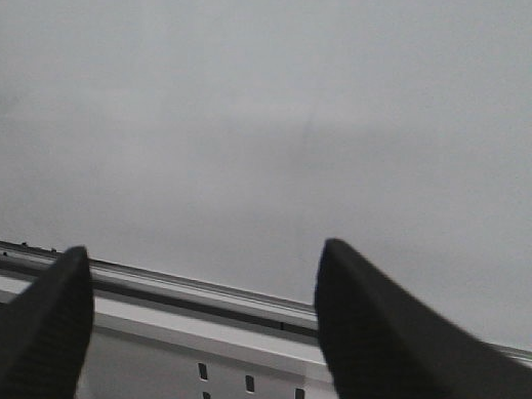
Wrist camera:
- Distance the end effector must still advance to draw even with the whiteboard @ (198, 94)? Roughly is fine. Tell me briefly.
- 6 in more.
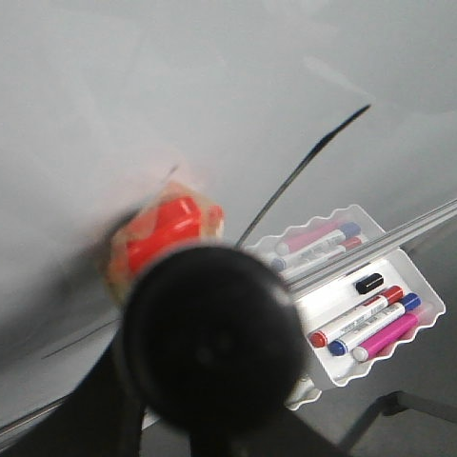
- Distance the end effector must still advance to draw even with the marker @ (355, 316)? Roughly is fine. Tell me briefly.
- 13 in more.
